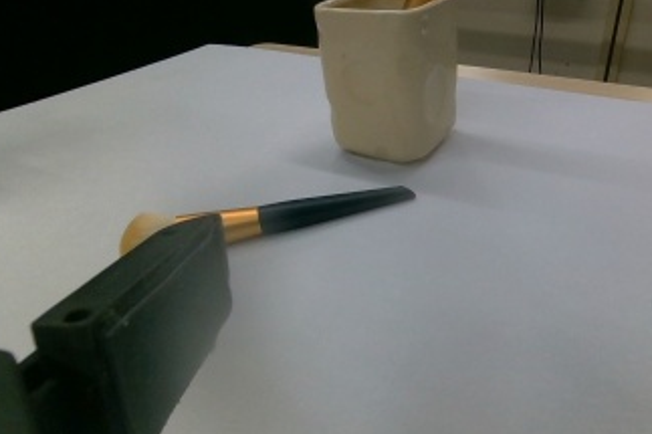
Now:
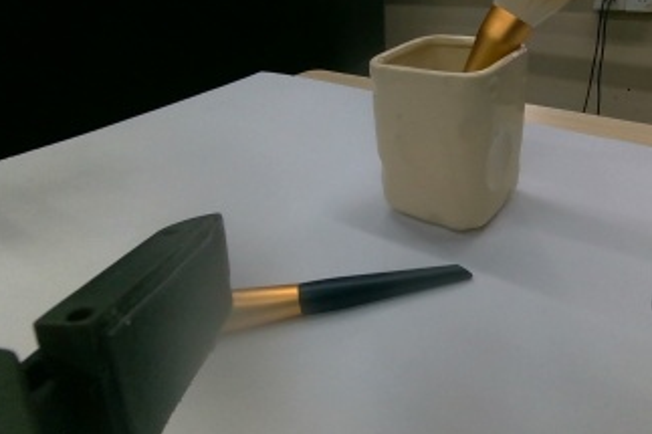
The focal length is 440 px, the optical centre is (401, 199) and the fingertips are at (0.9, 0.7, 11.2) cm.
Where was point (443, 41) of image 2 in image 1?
out of view
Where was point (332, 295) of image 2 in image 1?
[289, 216]
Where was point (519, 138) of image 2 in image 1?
[453, 76]
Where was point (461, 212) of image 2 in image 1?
[403, 145]
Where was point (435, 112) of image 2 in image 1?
[375, 48]
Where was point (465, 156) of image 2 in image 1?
[404, 89]
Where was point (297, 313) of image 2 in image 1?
[258, 232]
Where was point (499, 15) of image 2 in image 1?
out of view
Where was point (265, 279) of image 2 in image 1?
[226, 206]
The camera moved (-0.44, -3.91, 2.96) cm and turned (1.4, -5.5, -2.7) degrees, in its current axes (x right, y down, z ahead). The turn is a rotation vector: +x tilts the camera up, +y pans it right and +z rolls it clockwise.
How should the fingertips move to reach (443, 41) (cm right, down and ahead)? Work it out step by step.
Same point in image 1: out of view, so can't triangulate
Estimated depth ≈ 30.9 cm
Right of the camera = (x - centre x) × depth / focal length = (443 - 401) × 30.9 / 440 = 2.9 cm
Down from the camera = (y - centre y) × depth / focal length = (41 - 199) × 30.9 / 440 = -11.1 cm
From the fingertips = (right, down, depth) - fingertips = (2.9, -11.1, 30.9) - (0.9, 0.7, 11.2) = (2.0, -11.8, 19.7) cm
Would the fingertips close on that exact spot? no
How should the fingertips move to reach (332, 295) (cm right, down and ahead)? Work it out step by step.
Same point in image 1: (289, 216)
Lens distortion: small
With the camera's turn undone = (289, 216) rotated by (-1.4, 5.5, 2.7) degrees = (332, 222)
Shift in y = 222 - 295 = -73 px
Pixels from centre = 222 - 199 = 23 px
Depth = (focal length × move down - pixels from centre × move ahead) / shift = (440 × (-3.91) - 23 × 2.96) / (-73) = (-1720.4 - 68.08) / (-73) = -1788.48 / (-73) = 24.5 cm
Right of the camera = (x - centre x) × depth / focal length = (332 - 401) × 24.5 / 440 = -3.8 cm
Down from the camera = (y - centre y) × depth / focal length = (295 - 199) × 24.5 / 440 = 5.3 cm
From the fingertips = (right, down, depth) - fingertips = (-3.8, 5.3, 24.5) - (0.9, 0.7, 11.2) = (-4.7, 4.6, 13.3) cm
Would the fingertips close on that exact spot? no
